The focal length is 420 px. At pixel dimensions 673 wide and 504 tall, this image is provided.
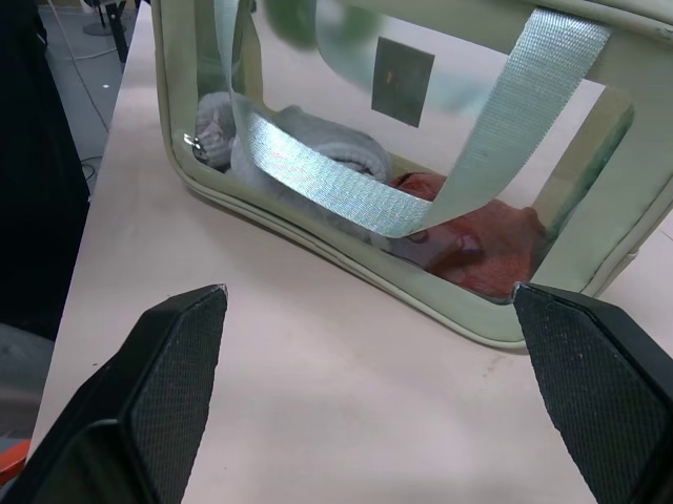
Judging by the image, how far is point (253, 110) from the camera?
202mm

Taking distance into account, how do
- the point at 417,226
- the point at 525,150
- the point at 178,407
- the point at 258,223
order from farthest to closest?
the point at 258,223, the point at 417,226, the point at 525,150, the point at 178,407

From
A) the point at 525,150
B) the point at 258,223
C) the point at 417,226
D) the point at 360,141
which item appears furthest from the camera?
the point at 258,223

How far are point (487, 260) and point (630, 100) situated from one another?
0.093 metres

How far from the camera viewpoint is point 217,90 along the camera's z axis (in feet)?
0.786

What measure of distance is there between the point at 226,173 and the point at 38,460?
211 millimetres

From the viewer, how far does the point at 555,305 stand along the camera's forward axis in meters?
0.084

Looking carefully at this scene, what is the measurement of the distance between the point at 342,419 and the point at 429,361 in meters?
0.052

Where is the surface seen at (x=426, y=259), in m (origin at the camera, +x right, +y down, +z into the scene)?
(0.049, 0.005, 0.214)

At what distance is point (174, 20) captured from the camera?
0.205 meters

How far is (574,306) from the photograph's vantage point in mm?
79

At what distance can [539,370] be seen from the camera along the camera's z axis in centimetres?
9.0

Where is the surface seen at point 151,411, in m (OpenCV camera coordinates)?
(-0.027, 0.024, 0.061)

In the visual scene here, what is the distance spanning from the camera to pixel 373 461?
6.40 inches

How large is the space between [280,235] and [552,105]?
0.537 feet

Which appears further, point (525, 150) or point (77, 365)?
point (77, 365)

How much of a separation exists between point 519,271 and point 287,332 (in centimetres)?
11.4

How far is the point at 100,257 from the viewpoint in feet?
0.761

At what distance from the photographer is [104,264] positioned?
0.229 meters

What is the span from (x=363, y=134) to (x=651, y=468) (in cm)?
19.0

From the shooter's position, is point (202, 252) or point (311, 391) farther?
point (202, 252)

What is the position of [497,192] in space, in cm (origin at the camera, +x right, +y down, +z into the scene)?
(6.0, -2.1, 15.1)

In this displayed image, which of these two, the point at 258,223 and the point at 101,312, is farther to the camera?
the point at 258,223
